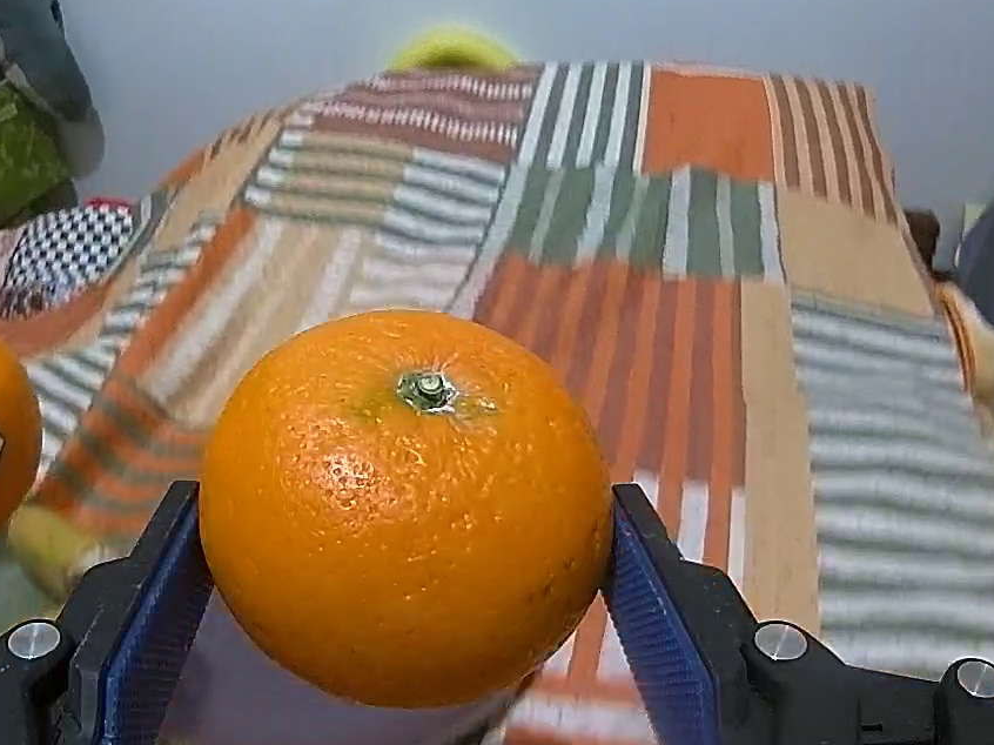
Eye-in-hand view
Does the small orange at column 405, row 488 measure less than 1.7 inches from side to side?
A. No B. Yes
A.
